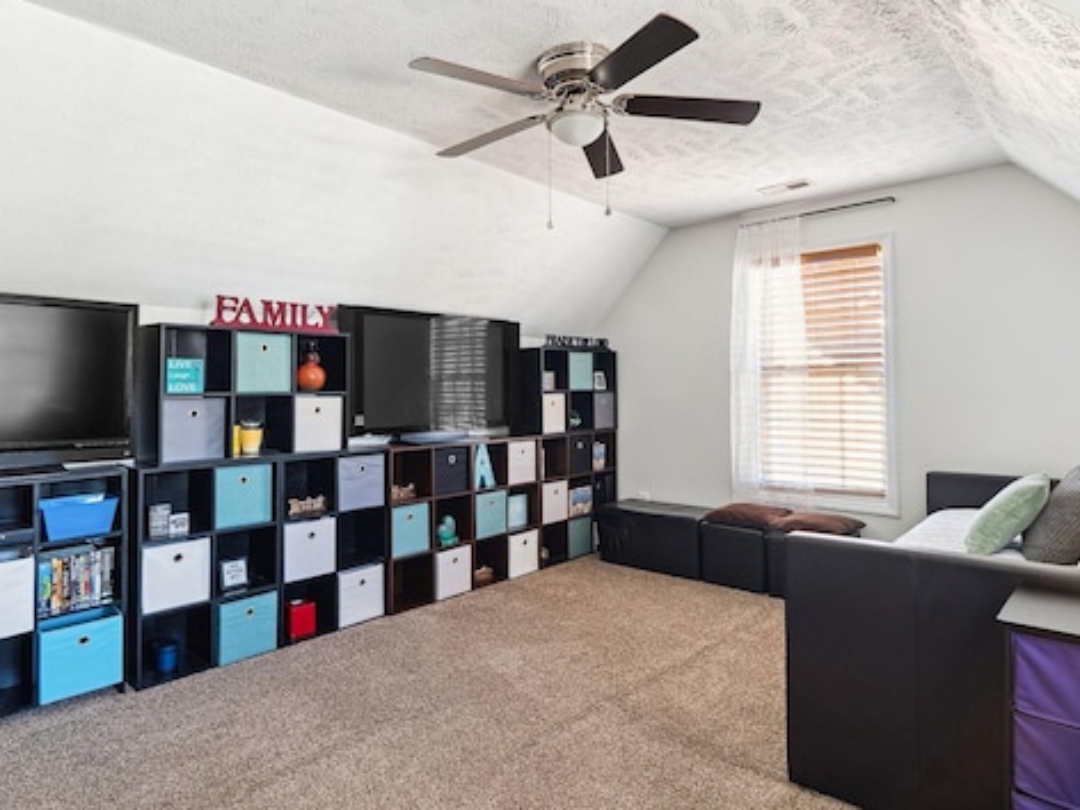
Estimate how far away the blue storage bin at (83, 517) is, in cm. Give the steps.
Endpoints: (40, 516), (118, 506)
Actual span: about 34.5 cm
Span in the image = sqrt((118 - 40)^2 + (516 - 506)^2) = 79 px
Focal length: about 650 px
Depth = focal length * actual span / span in the image = 650 * 34.5 / 79 = 283.9 cm
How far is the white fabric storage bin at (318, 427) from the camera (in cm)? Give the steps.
Endpoints: (316, 395), (316, 453)
Actual span: about 31.8 cm
Span in the image = 453 - 395 = 58 px
Depth = focal length * actual span / span in the image = 650 * 31.8 / 58 = 356.4 cm
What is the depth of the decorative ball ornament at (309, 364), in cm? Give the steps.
Endpoints: (311, 340), (311, 392)
Actual span: about 28.8 cm
Span in the image = 392 - 340 = 52 px
Depth = focal length * actual span / span in the image = 650 * 28.8 / 52 = 360.0 cm
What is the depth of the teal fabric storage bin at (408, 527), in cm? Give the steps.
Endpoints: (411, 503), (411, 556)
Actual span: about 32.1 cm
Span in the image = 556 - 503 = 53 px
Depth = focal length * actual span / span in the image = 650 * 32.1 / 53 = 393.7 cm
